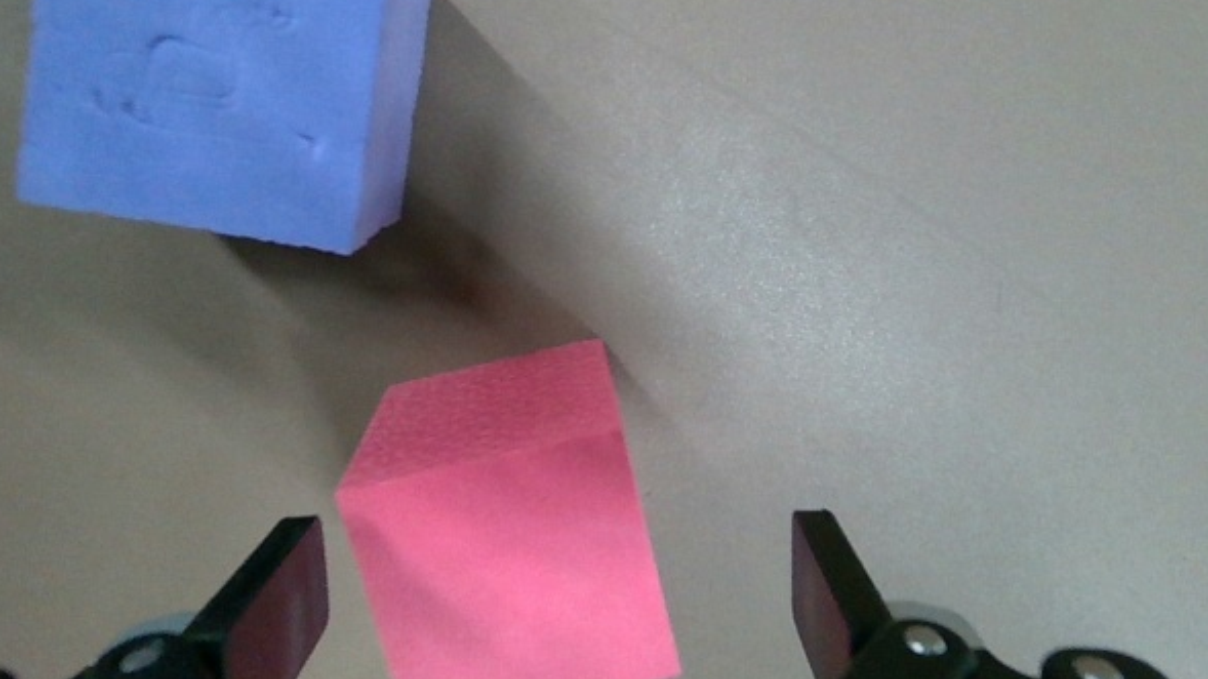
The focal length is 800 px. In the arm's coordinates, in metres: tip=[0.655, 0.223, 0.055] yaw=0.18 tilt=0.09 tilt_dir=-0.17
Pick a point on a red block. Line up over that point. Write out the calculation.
Red block: at (509, 563)
Where the gripper would land: (561, 523)
Gap right in the picture ≈ -0.010 m
Gap up in the picture ≈ -0.001 m
Picture right, in the arm's axes = (cos(yaw), sin(yaw)) = (cos(0.18), sin(0.18)) = (0.984, 0.179)
Picture up, in the arm's axes = (-sin(yaw), cos(yaw)) = (-0.179, 0.984)
Move = gap right * picture right + gap up * picture up = -0.010 * (0.984, 0.179) + (-0.001) * (-0.179, 0.984) = (-0.010, -0.003) m
Goal = tip + move = (0.655, 0.223) + (-0.010, -0.003) = (0.645, 0.220) m
Distance to move = sqrt((-0.010)^2 + (-0.003)^2) = 0.010 m
Lined up before moving (within 0.02 m)? 0.010 < 0.02, so yes
